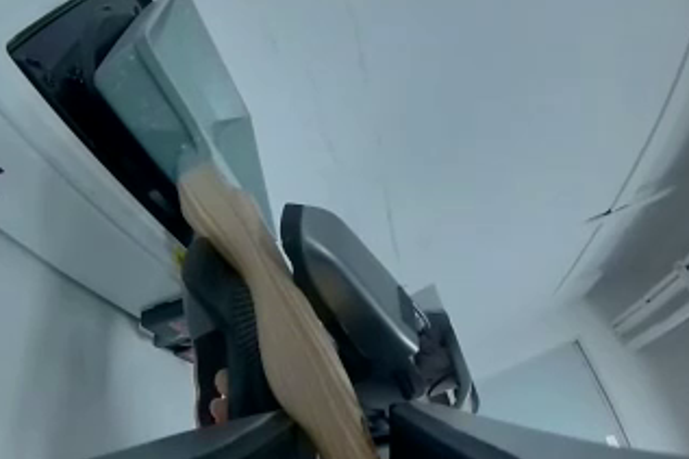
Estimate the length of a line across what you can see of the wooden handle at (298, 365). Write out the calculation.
True size ~ 2.1 cm
Endpoints: (269, 379), (334, 349)
Size in pixels = sqrt((334 - 269)**2 + (379 - 349)**2) = 72 px
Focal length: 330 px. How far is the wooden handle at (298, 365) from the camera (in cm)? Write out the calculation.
Depth = focal length * true size / size in pixels = 330 * 2.1 / 72 = 9.6 cm
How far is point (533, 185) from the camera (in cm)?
100.7
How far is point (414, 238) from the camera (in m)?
1.054
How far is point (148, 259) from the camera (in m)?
0.176
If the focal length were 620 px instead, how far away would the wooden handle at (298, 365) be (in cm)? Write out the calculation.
Depth = focal length * true size / size in pixels = 620 * 2.1 / 72 = 18.1 cm
